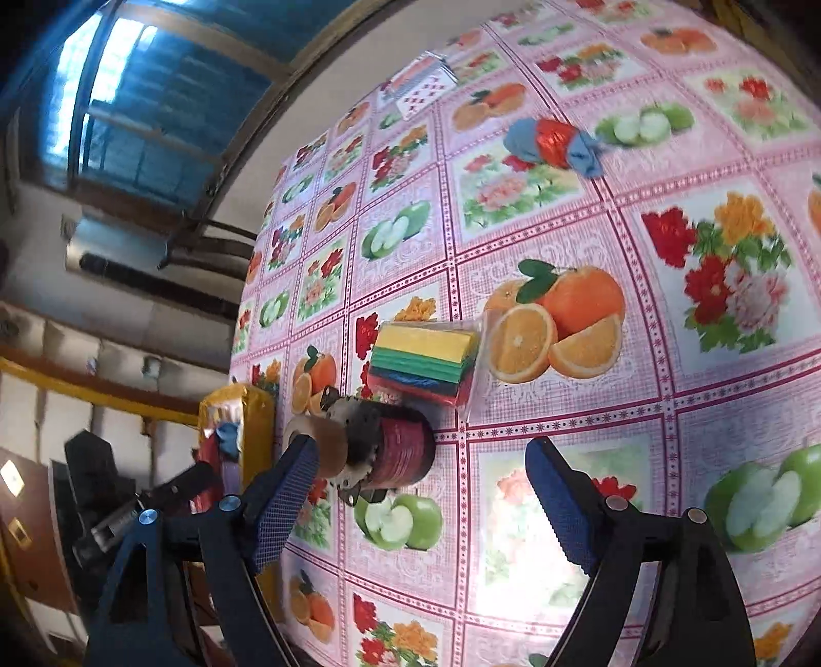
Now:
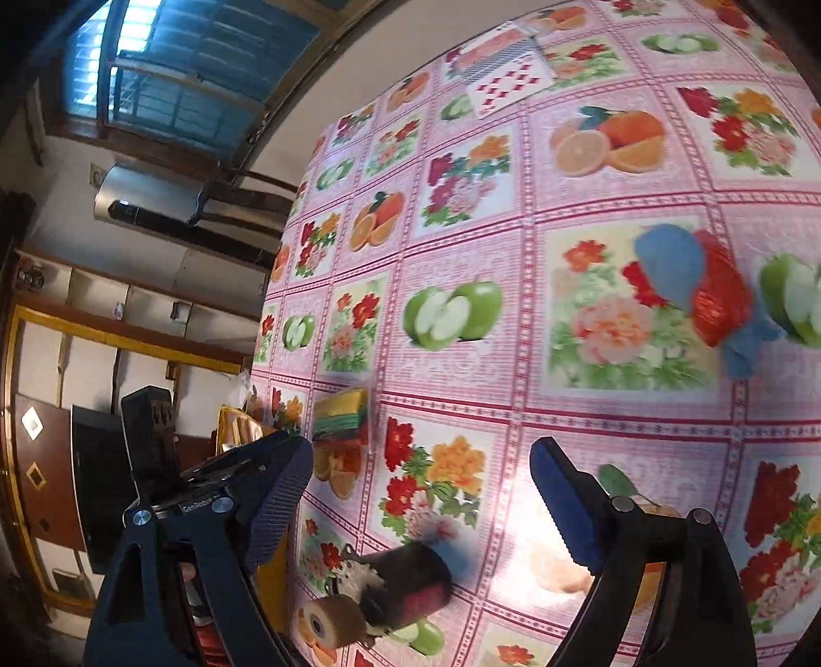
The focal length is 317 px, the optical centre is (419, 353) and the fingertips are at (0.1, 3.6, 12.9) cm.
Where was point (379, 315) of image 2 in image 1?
[343, 258]
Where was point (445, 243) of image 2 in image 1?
[388, 195]
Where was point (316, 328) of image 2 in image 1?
[290, 298]
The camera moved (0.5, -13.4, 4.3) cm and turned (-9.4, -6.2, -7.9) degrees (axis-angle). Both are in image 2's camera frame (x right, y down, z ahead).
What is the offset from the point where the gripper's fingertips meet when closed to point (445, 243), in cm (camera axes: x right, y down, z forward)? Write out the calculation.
Match in image 1: (388, 195)
Lens distortion: too large to triangulate
Estimated depth ≈ 23.8 cm
Right of the camera ≈ 2.1 cm
Down from the camera ≈ -8.6 cm
Offset = (right, down, depth) - fingertips = (2.1, -8.6, 23.8) - (0.1, 3.6, 12.9) = (2.0, -12.2, 10.9) cm
Is that point where the fingertips would close? no
